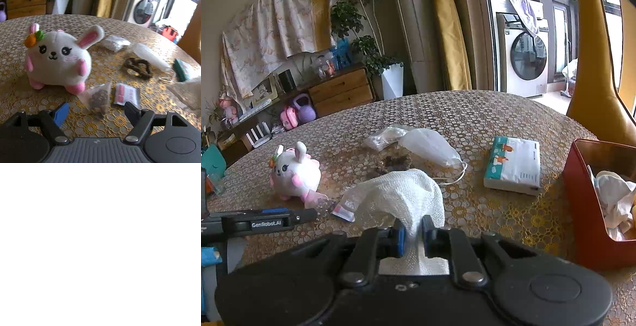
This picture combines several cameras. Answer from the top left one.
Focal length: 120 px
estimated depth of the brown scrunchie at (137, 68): 26 cm
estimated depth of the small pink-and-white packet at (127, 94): 21 cm
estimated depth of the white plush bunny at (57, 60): 15 cm
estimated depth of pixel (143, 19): 170 cm
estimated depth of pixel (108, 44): 31 cm
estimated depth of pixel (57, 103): 18 cm
